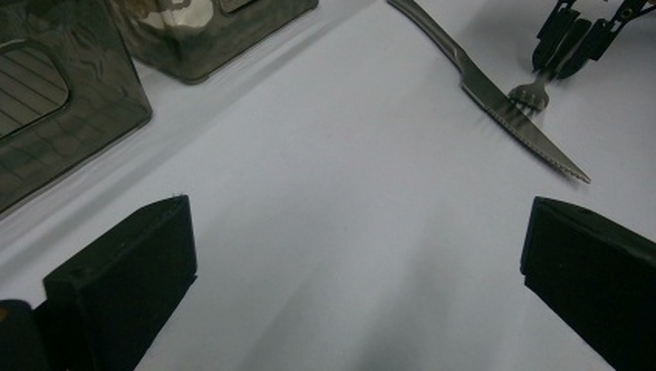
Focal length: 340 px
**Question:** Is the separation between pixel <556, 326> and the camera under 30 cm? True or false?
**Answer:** true

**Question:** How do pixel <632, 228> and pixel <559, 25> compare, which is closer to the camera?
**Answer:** pixel <632, 228>

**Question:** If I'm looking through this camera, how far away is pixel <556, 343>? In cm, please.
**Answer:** approx. 13.2 cm

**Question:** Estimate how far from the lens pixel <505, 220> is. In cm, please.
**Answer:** approx. 16.7 cm

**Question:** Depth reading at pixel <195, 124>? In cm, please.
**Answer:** approx. 19.5 cm

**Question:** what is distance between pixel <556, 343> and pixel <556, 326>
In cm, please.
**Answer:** approx. 0.7 cm

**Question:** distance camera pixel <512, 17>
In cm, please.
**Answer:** approx. 30.1 cm

